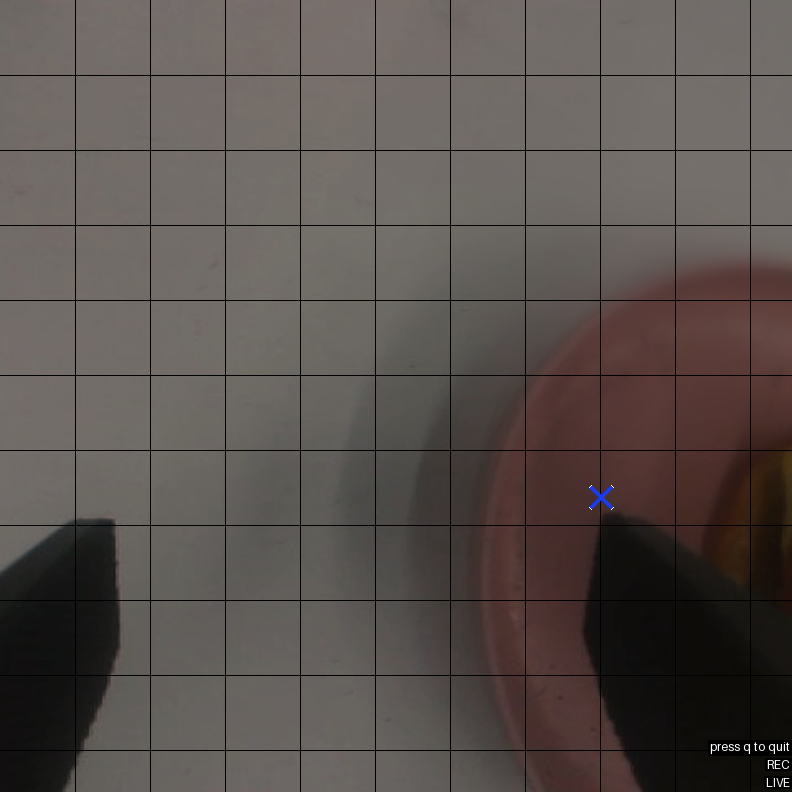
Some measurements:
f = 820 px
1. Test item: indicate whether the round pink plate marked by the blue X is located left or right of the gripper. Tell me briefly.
Hmm, right.
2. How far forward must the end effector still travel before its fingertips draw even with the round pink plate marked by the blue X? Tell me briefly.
Roughly 13.6 centimetres ahead of the tips.
